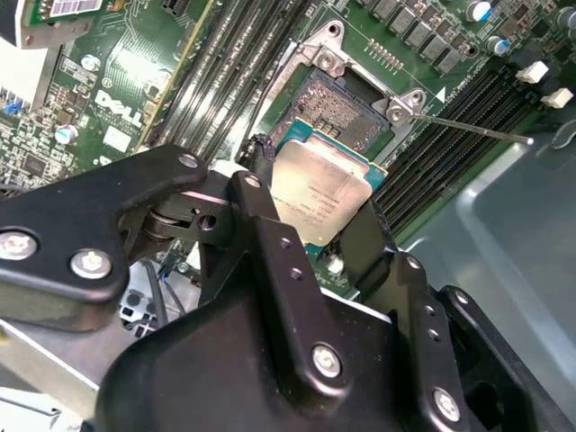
Please tell me the depth of the surface at (x=58, y=326) as seen from the camera. (Unit: centimetres) Return JSON.
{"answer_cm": 6.0}
Any idea how far the open socket near (x=349, y=102) is from the surface at (x=445, y=58) in centimetres? Return JSON.
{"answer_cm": 5.0}
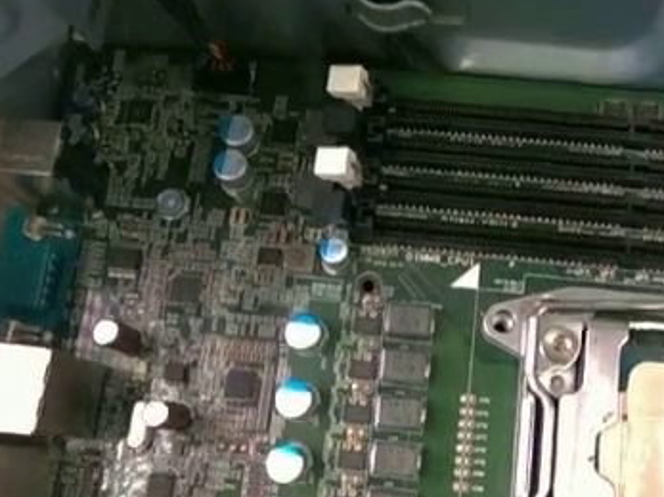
Please tell me the depth of the surface at (x=66, y=358) as seen from the camera. (Unit: centimetres) Return JSON.
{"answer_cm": 16.3}
Any idea how far the surface at (x=66, y=358) is from the green motherboard near (x=199, y=385) in centimetres? Return JSON.
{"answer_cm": 3.1}
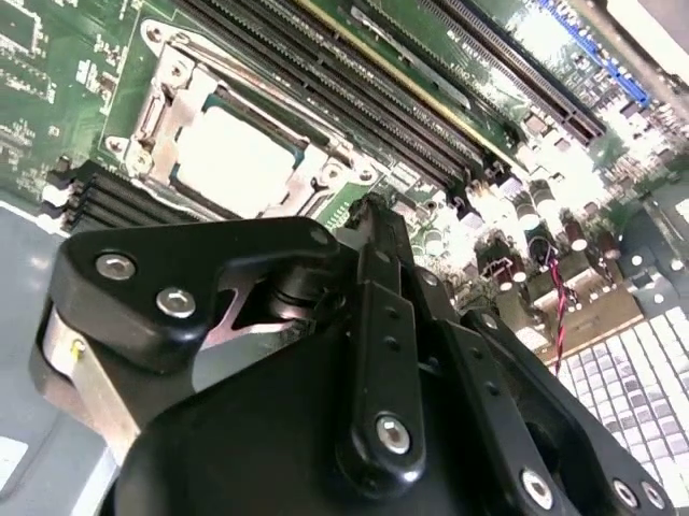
Please tell me the depth of the cpu near (x=237, y=159) as seen from the camera. (Unit: centimetres) Return JSON.
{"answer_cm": 17.5}
Any idea how far the surface at (x=595, y=298) is from the cpu near (x=237, y=159) in centimetres? Return JSON.
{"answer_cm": 16.9}
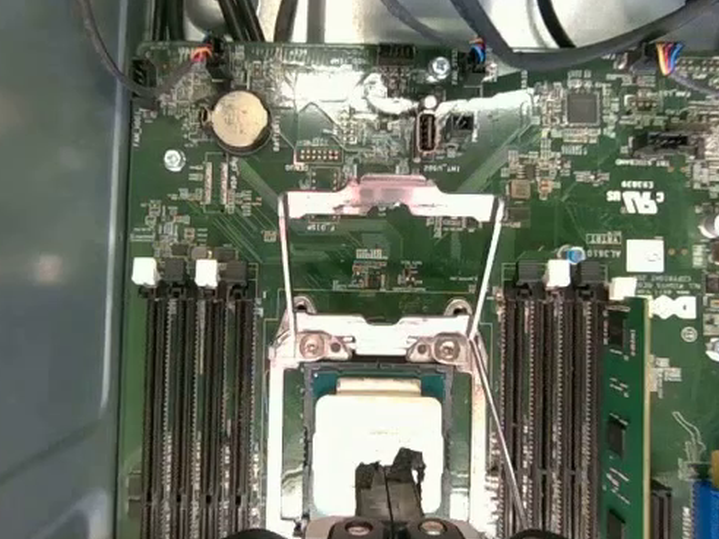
Please tell me the depth of the open socket near (x=306, y=450) as seen from the camera. (Unit: centimetres) Return JSON.
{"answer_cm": 20.1}
Any idea how far the cpu near (x=379, y=433) is from the surface at (x=551, y=263) in centimetres? Return JSON.
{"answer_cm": 8.0}
